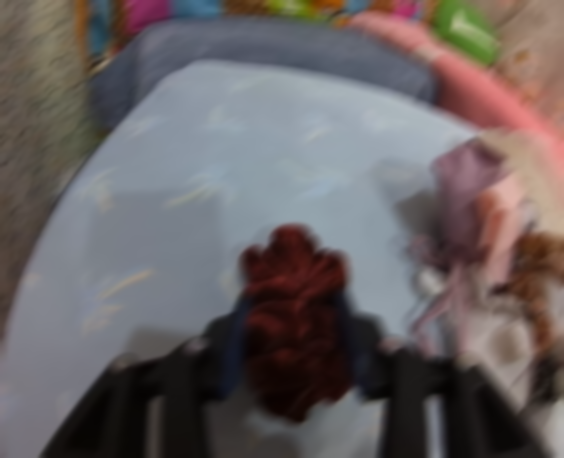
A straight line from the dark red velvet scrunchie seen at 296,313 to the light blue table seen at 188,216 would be 9 cm long.
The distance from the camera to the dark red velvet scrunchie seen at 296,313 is 10 cm.
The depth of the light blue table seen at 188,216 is 16 cm.
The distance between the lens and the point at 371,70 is 45 cm.
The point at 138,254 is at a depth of 14 cm.
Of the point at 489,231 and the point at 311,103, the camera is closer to the point at 489,231.
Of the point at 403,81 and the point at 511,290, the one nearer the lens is the point at 511,290.
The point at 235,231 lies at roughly 15 cm from the camera.
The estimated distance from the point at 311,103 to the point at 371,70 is 32 cm.
